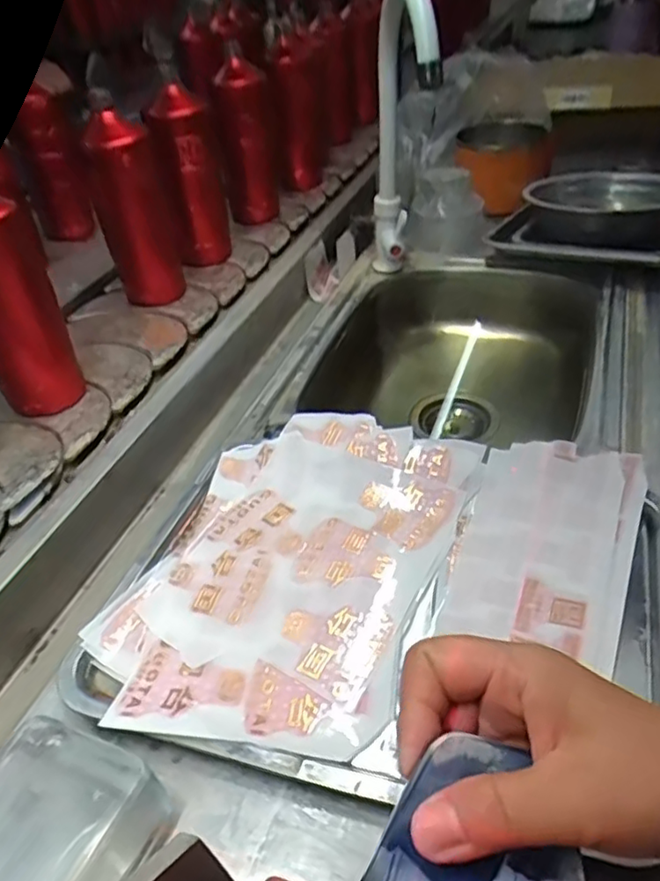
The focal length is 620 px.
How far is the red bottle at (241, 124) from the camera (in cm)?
87.4
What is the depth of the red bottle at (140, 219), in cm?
71.2
